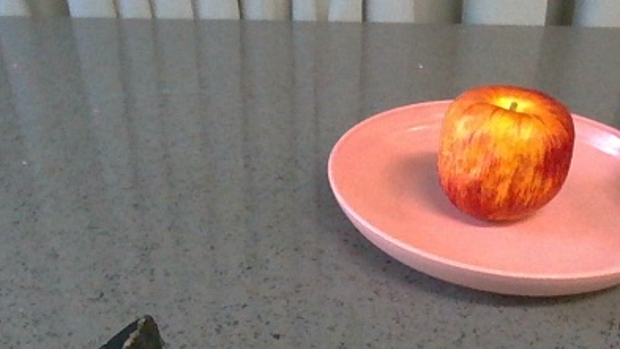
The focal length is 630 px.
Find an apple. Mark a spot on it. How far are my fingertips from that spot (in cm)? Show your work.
Where the fingertips would meet: pixel (414, 324), depth ≈ 10.2 cm
Apple: pixel (505, 155), depth ≈ 30.5 cm
Ahead = object depth − fingertip depth = 30.5 − 10.2 = 20.3 cm
Right of the fingertips ≈ 6.2 cm
Down from the fingertips ≈ -3.9 cm
Distance = √(ahead² + right² + down²) = √(20.3² + 6.2² + (-3.9)²) = 21.6 cm
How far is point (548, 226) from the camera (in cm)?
33.9
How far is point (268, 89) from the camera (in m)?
0.535
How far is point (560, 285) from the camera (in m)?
0.267
